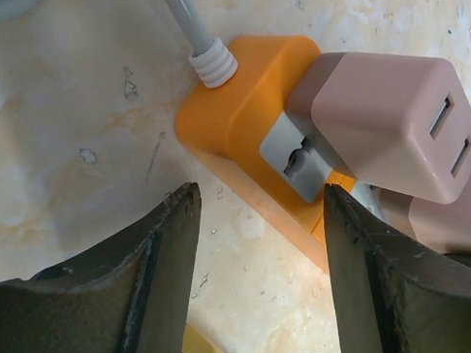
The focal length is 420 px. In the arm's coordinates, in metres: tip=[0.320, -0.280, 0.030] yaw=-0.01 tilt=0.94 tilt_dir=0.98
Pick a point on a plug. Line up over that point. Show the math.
Plug: pixel (380, 111)
Spot straight below the gripper: (260, 195)
Offset right in the picture ≈ 0.000 m
Offset up in the picture ≈ 0.032 m
Picture right, in the arm's axes = (cos(yaw), sin(yaw)) = (cos(-0.01), sin(-0.01)) = (1.000, -0.010)
Picture up, in the arm's axes = (-sin(yaw), cos(yaw)) = (0.010, 1.000)
Move = offset right × picture right + offset up × picture up = 0.000 × (1.000, -0.010) + 0.032 × (0.010, 1.000) = (0.000, 0.032) m
New position = tip + move = (0.320, -0.280) + (0.000, 0.032) = (0.320, -0.248) m
Length of the move = √(0.000² + 0.032²) = 0.032 m
Lined up already (within 0.02 m)? 0.032 ≥ 0.02, so no
